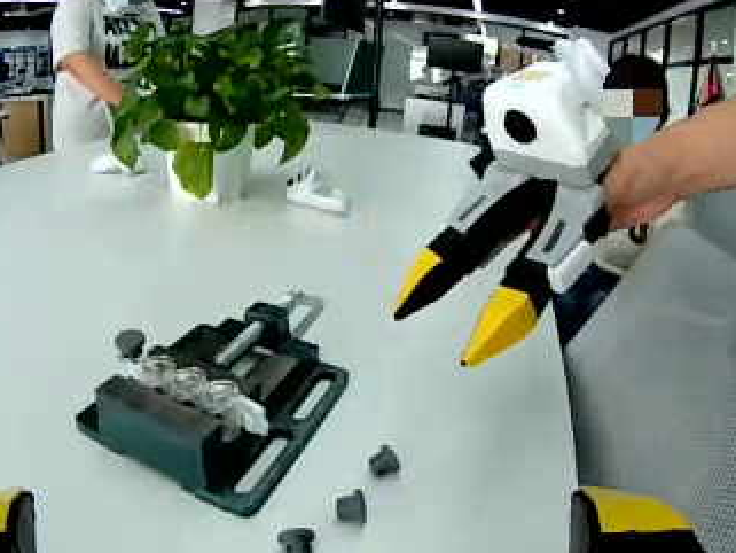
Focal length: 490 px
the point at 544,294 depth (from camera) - 27 centimeters
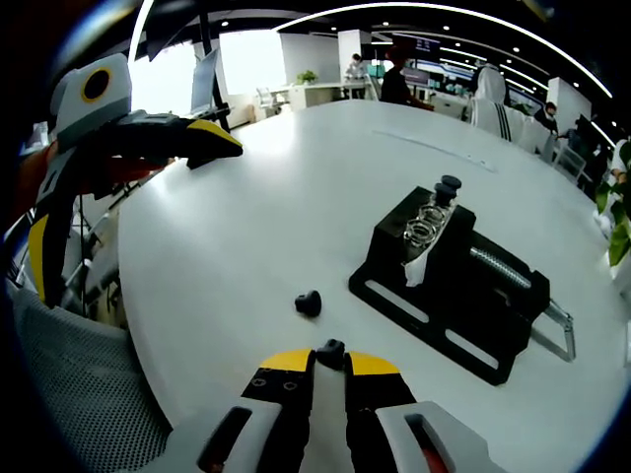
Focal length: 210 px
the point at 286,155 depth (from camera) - 35 centimeters
